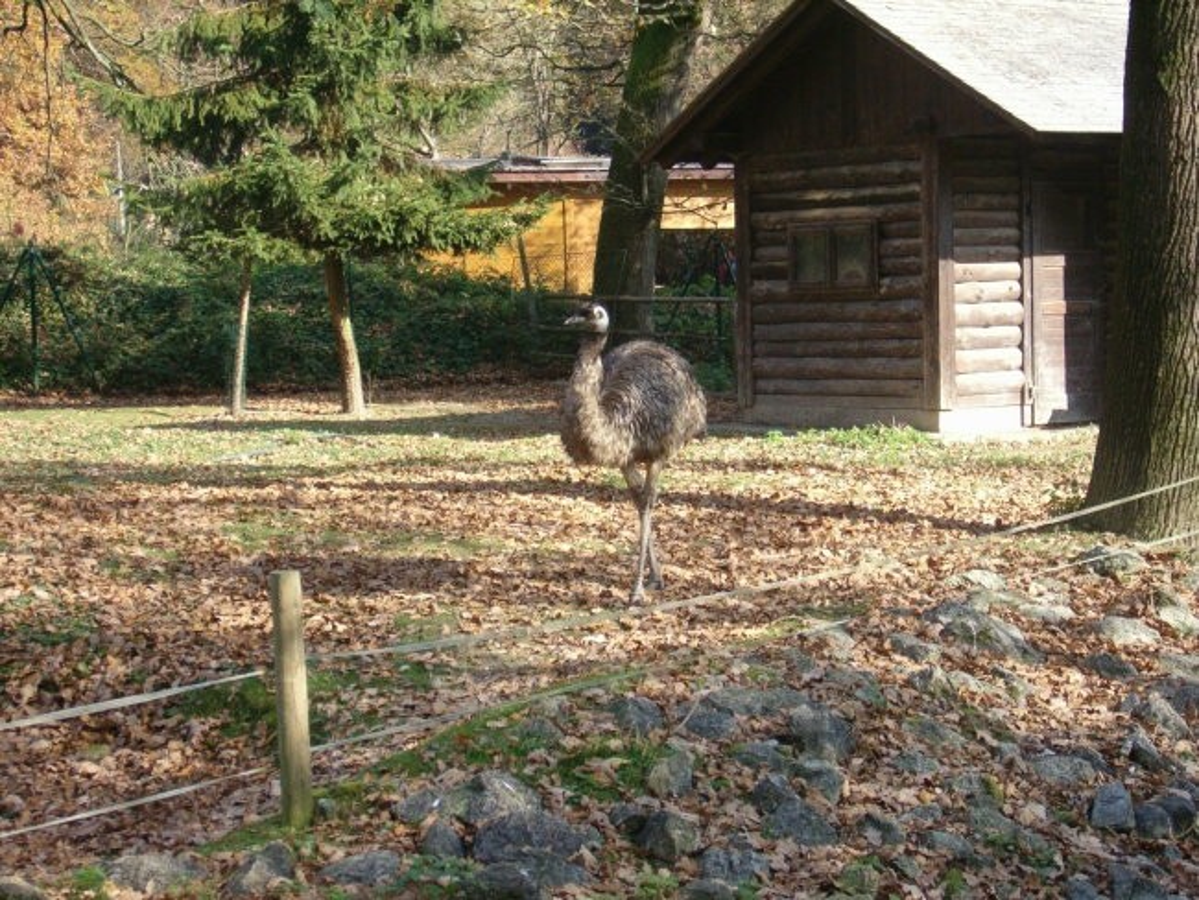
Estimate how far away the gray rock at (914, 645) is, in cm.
988.3
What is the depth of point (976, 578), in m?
11.42
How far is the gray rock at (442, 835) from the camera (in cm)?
707.0
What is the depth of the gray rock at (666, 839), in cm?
735.9
